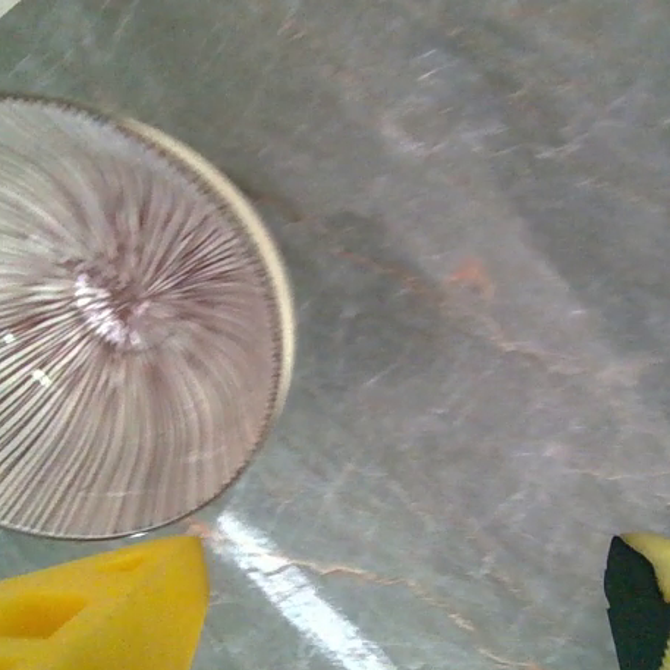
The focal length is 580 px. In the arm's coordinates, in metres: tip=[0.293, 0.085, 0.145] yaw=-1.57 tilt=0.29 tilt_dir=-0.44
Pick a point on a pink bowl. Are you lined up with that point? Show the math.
Pink bowl: pixel (91, 315)
Where the gripper would land: (358, 378)
Gap right in the picture ≈ -0.086 m
Gap up in the picture ≈ 0.032 m
Picture right, in the arm's axes = (cos(yaw), sin(yaw)) = (cos(-1.57), sin(-1.57)) = (0.001, -1.000)
Picture up, in the arm's axes = (-sin(yaw), cos(yaw)) = (1.000, 0.001)
Move = gap right · picture right + gap up · picture up = -0.086 · (0.001, -1.000) + 0.032 · (1.000, 0.001) = (0.032, 0.086) m
Goal = tip + move = (0.293, 0.085) + (0.032, 0.086) = (0.325, 0.171) m
Length of the move = √(0.032² + 0.086²) = 0.092 m
Lined up (within 0.02 m)? 0.092 ≥ 0.02, so no
